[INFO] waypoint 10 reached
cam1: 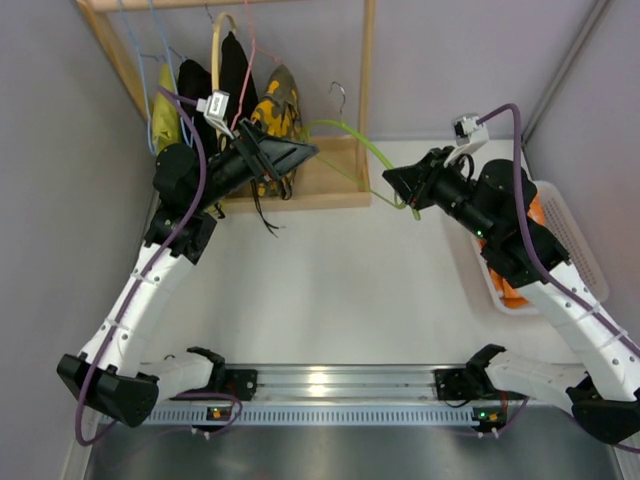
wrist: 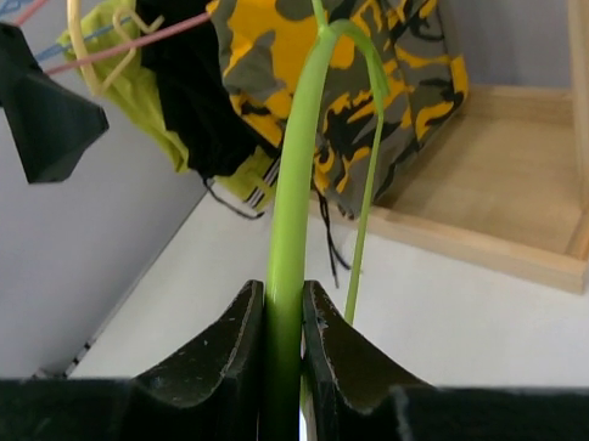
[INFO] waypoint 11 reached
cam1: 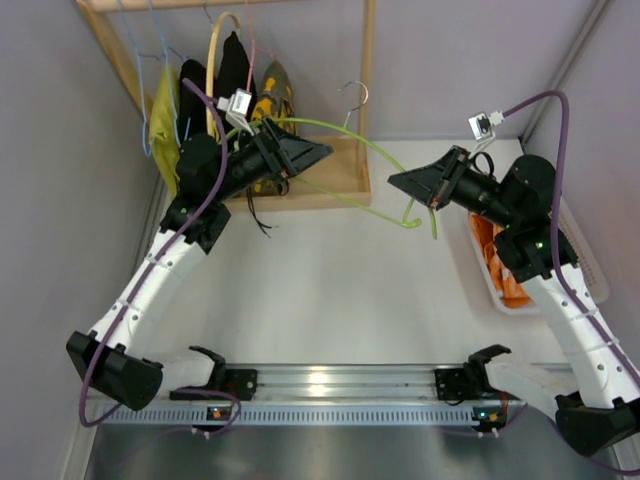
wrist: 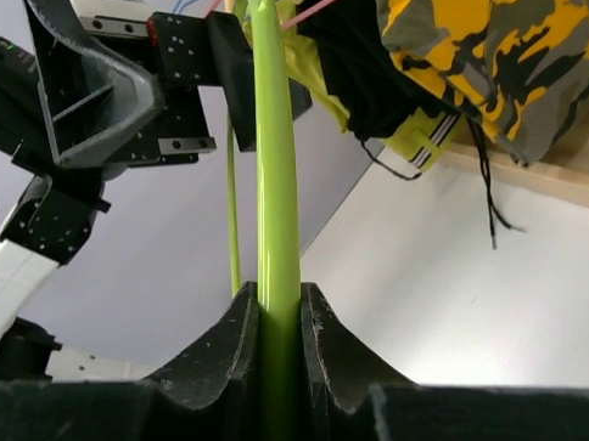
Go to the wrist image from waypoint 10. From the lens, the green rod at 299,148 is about 5.9 inches away.
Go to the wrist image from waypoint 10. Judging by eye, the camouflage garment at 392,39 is 18.9 inches from the camera.
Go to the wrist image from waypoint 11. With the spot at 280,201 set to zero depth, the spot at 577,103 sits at 14.4 inches.
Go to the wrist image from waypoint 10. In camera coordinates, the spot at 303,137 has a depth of 6.0 inches.
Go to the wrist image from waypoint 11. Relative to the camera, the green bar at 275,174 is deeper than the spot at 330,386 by 2.2 inches.
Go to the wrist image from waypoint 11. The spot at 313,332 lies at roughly 4.1 inches from the camera.
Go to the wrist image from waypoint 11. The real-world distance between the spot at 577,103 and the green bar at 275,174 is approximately 19.1 inches.
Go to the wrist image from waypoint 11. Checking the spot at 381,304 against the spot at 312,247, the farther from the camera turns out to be the spot at 312,247.
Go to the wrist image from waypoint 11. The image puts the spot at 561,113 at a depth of 19.2 inches.
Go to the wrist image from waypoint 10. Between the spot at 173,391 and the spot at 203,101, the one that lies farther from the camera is the spot at 203,101.
